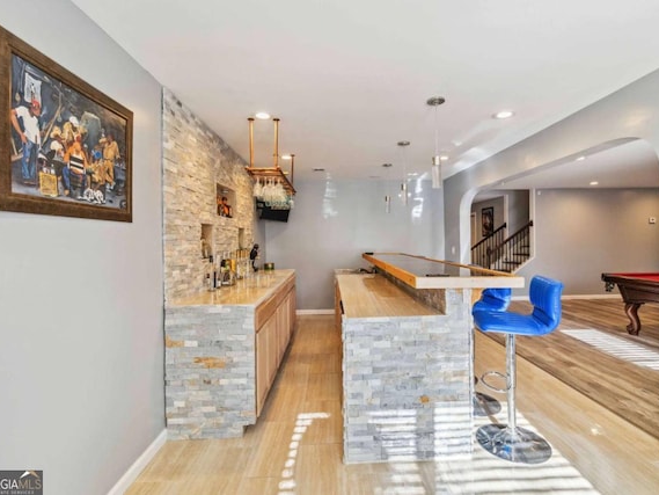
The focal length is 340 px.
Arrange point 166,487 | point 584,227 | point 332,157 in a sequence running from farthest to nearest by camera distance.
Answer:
point 584,227 → point 332,157 → point 166,487

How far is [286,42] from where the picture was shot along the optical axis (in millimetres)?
1965

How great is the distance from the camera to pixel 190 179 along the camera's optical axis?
9.85 feet

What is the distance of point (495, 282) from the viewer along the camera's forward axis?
6.71 ft

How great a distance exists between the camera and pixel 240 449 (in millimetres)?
2403

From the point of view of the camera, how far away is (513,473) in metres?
2.07

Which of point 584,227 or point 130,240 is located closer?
point 130,240

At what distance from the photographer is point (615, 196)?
25.1 feet

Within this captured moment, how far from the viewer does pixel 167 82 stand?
2.50m

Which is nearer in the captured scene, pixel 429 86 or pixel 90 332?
pixel 90 332

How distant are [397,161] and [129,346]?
13.5 ft

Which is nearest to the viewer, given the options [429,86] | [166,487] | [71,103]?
[71,103]

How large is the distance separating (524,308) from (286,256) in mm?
4979

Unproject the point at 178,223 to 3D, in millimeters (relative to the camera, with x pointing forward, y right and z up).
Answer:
(2751, -1211, 196)

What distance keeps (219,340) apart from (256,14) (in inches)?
82.0

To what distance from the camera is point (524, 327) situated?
2.25 metres

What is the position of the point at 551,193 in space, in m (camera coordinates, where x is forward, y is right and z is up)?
(7.71, 5.21, 1.27)

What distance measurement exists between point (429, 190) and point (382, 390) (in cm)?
519

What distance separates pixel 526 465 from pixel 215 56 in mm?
3273

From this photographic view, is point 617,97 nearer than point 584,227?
Yes

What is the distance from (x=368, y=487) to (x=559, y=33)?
2839 mm

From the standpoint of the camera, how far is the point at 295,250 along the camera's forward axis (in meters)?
6.60

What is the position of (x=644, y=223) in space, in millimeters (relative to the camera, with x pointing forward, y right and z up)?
(7620, 7352, 567)
